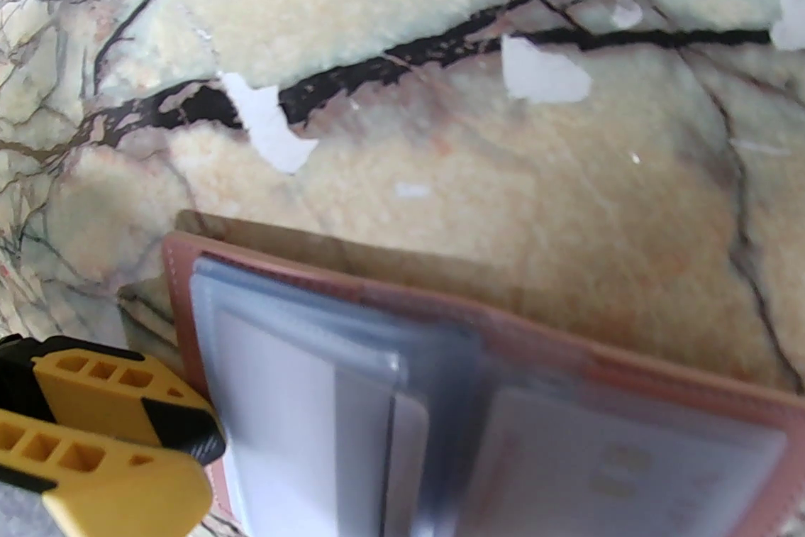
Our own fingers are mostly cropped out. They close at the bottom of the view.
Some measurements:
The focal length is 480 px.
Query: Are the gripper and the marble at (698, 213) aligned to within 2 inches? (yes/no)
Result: no
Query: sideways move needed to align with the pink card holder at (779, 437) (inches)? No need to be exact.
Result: 3 inches right, approximately.
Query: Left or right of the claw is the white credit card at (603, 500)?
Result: I'd say right.
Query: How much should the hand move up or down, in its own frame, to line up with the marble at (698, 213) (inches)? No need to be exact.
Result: It's 3 inches up.
